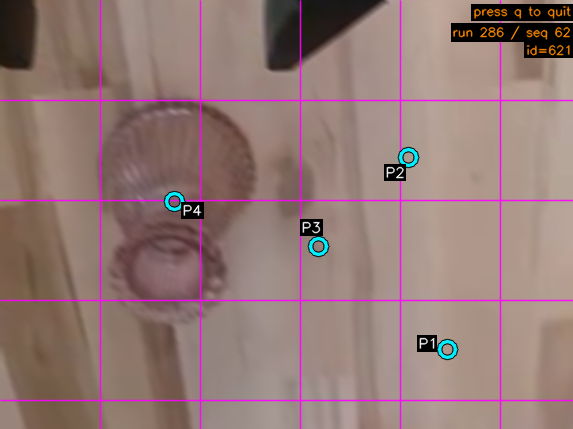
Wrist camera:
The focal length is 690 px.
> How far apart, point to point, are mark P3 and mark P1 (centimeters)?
Around 9.3 cm
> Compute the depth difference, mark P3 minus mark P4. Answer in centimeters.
Around 7.7 cm
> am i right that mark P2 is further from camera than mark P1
No
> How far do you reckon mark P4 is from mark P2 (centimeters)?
Around 11.8 cm
